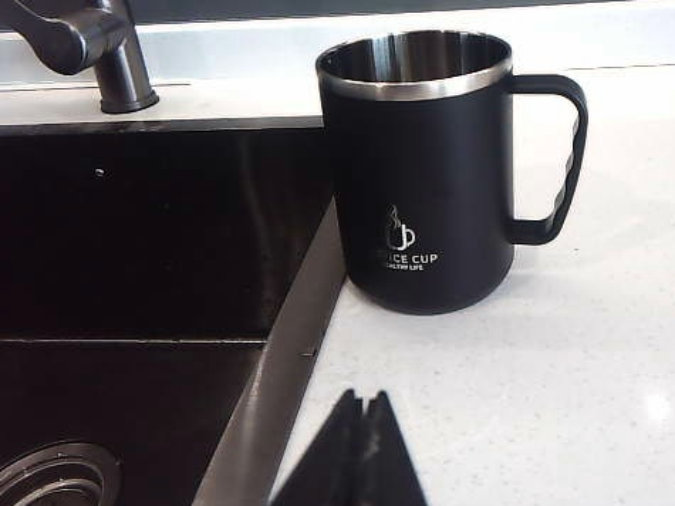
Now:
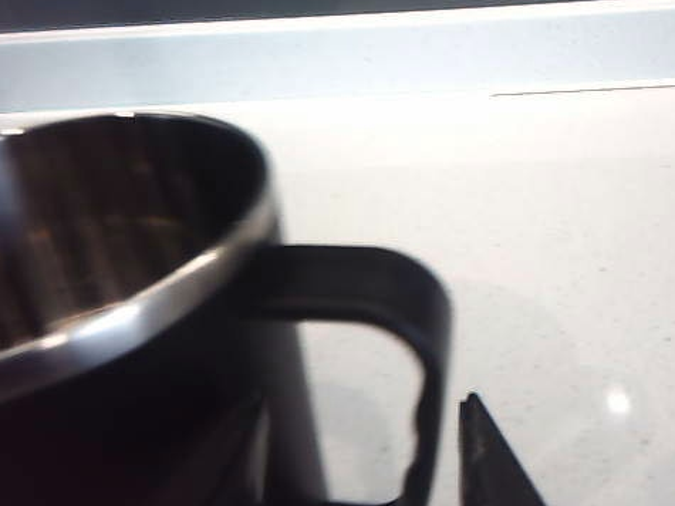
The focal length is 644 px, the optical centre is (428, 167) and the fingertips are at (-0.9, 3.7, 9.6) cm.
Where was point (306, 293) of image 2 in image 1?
[528, 79]
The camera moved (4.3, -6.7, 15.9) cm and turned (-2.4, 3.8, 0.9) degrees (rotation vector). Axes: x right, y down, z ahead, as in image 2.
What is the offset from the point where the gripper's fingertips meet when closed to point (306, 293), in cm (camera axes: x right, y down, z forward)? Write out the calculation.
Same point in image 1: (528, 79)
Lens distortion: small
Corrected for the turn = (528, 79) rotated by (2.4, -3.8, -0.9) degrees = (484, 51)
Shift in y = 51 - 293 = -242 px
Pixels from centre = 51 - 167 = -116 px
Depth = (focal length * move down - pixels from centre * move ahead) / shift = (644 * (-6.7) - (-116) * 15.9) / (-242) = (-4314.8 - (-1844.4)) / (-242) = -2470.4 / (-242) = 10.2 cm
Right of the camera = (x - centre x) * depth / focal length = (306 - 428) * 10.2 / 644 = -1.9 cm
Down from the camera = (y - centre y) * depth / focal length = (293 - 167) * 10.2 / 644 = 2.0 cm
From the fingertips = (right, down, depth) - fingertips = (-1.9, 2.0, 10.2) - (-0.9, 3.7, 9.6) = (-1.0, -1.7, 0.6) cm
Between the fingers? maybe
